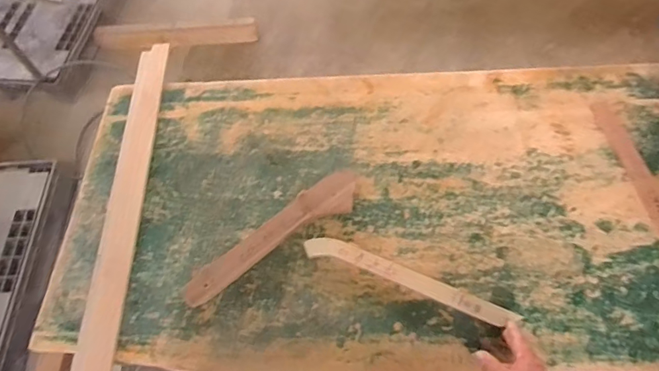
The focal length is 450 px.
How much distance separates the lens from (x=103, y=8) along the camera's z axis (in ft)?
7.371

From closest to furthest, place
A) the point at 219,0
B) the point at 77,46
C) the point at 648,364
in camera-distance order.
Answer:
the point at 648,364 < the point at 77,46 < the point at 219,0

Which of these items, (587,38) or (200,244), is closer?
(200,244)

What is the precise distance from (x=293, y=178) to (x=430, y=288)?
1.119 ft

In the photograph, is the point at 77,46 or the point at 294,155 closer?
the point at 294,155

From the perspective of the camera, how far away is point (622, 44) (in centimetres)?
218.7

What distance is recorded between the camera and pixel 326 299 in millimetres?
801

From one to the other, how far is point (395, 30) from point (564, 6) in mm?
871

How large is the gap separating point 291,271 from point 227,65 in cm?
150.8

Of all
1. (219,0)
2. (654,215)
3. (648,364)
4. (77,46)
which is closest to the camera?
(648,364)

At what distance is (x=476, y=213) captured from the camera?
860mm

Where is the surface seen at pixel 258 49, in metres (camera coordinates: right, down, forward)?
(-0.345, -0.654, 2.161)

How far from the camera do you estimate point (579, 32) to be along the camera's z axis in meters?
2.223

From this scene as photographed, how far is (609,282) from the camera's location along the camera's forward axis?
78.3 cm

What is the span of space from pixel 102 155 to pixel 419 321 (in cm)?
74.0

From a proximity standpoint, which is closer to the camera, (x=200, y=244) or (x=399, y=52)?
(x=200, y=244)

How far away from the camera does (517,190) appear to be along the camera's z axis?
0.877 meters

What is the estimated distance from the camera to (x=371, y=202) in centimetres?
88.5

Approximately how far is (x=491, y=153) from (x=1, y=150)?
80.90 inches

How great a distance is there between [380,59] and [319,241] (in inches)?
60.45

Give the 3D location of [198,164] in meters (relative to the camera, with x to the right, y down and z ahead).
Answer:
(-0.278, -0.045, 0.955)

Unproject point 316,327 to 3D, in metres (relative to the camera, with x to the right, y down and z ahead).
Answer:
(-0.023, 0.240, 0.778)

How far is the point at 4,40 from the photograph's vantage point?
2.013 m
